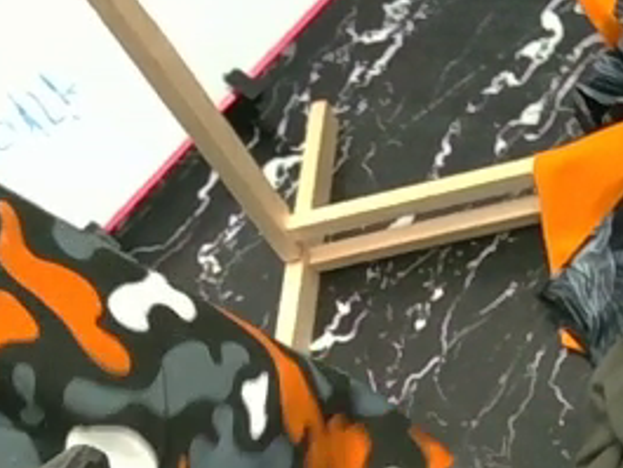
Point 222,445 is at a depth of 30.7cm.
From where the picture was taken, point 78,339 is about 29.4cm away.
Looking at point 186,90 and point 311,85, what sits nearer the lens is point 186,90.
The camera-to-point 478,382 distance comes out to 55.9cm.
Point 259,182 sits 60.8cm from the camera.
